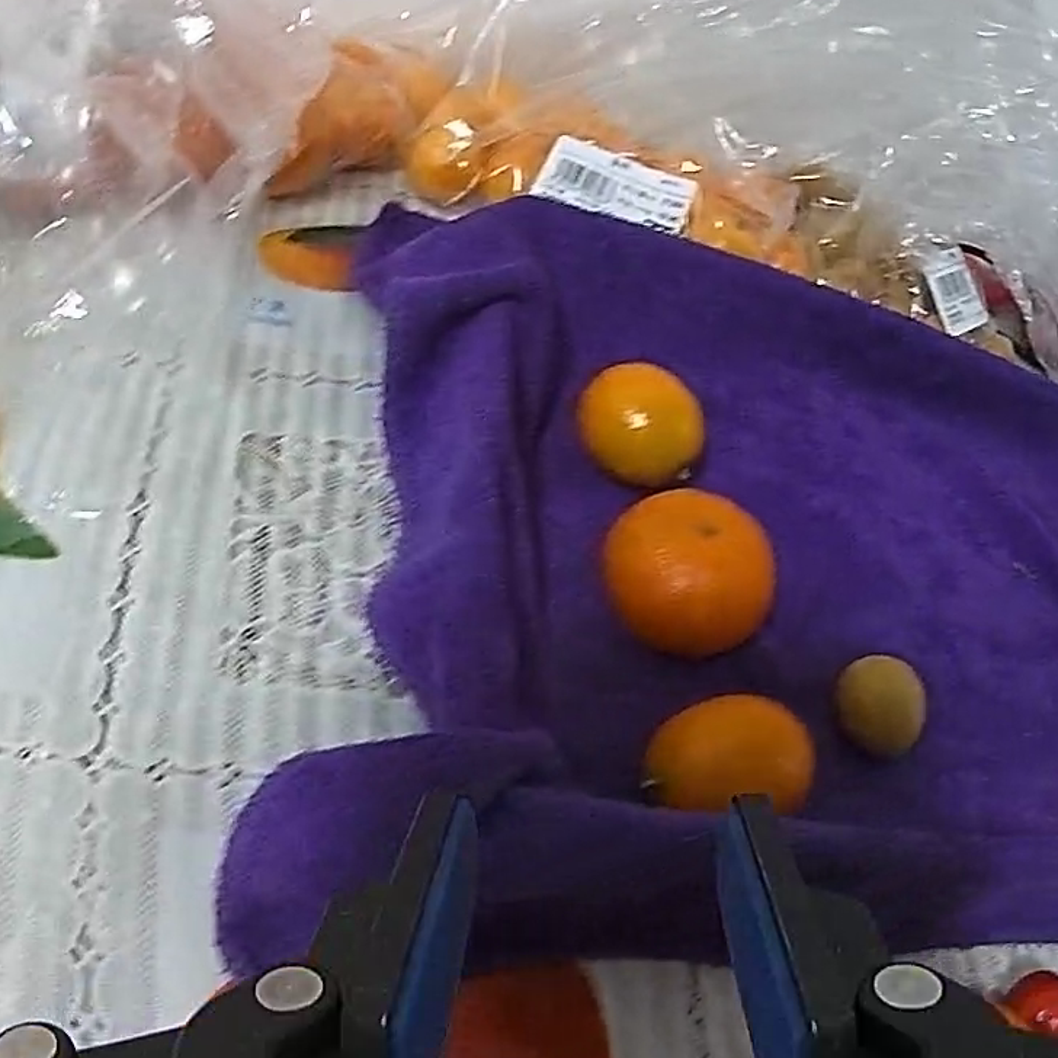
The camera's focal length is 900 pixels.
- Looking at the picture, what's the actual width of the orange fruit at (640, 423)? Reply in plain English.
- Somewhere near 1.4 inches.
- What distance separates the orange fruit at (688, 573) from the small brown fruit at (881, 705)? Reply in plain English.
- Roughly 2.3 inches in a straight line.
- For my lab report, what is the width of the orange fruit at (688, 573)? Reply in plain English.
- 1.6 inches or so.
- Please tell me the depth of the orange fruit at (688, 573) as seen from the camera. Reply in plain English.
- It's roughly 8.0 inches from the lens.
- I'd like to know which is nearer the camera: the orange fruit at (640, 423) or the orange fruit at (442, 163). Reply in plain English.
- The orange fruit at (640, 423), I think.
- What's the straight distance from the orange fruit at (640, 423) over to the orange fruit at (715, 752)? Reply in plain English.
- They're about 3.8 inches apart.
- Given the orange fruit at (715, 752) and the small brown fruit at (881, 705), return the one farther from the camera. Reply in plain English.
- The small brown fruit lies farther out.
